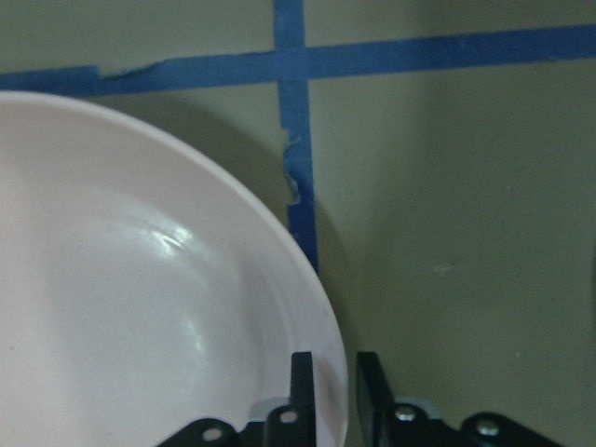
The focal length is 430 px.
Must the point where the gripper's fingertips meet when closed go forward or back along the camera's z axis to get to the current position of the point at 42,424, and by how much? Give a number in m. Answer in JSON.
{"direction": "forward", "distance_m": 0.021}

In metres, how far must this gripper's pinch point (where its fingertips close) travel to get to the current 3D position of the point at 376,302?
0.03

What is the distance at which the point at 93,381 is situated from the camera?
174 millimetres

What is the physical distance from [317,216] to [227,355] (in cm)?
6.6

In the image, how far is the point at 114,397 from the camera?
17.6cm

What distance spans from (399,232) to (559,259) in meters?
0.06

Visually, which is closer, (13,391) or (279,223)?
(279,223)

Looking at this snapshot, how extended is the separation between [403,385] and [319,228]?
0.242 feet

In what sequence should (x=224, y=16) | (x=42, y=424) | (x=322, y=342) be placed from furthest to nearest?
(x=42, y=424) → (x=322, y=342) → (x=224, y=16)

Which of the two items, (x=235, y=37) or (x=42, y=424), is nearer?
(x=235, y=37)

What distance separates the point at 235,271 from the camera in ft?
0.52

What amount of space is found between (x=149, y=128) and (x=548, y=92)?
12.9cm

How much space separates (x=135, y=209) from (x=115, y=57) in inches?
2.02

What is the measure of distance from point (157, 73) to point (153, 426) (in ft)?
0.46

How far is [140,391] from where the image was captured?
0.17 meters

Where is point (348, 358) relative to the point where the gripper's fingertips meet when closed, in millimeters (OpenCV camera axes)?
(7, -5, 11)

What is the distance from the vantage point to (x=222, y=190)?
0.14m

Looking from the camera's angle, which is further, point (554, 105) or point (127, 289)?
point (127, 289)

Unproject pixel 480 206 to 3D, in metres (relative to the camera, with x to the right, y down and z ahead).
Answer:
(0.063, -0.007, 0.151)

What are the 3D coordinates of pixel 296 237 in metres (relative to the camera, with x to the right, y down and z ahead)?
(-0.001, 0.004, 0.157)

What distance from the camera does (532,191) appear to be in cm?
14.8

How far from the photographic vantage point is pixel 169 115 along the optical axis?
0.15 m

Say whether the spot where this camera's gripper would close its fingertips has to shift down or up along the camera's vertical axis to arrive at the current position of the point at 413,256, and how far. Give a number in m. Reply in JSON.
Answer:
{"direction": "up", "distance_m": 0.046}

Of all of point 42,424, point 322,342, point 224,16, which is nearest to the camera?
point 224,16

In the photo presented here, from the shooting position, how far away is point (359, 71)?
0.14 m

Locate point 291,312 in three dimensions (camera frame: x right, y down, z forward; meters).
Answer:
(-0.003, 0.032, 0.160)

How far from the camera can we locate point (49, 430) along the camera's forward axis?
0.18 metres
